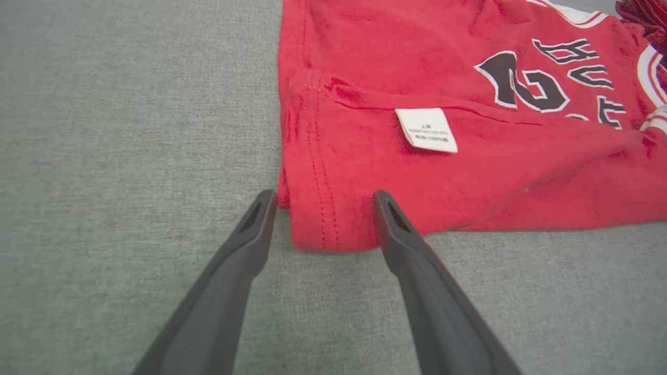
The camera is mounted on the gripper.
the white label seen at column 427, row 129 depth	138 mm.
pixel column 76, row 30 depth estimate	156 mm.
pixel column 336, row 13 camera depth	184 mm.
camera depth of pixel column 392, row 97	152 mm.
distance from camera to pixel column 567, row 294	133 mm.
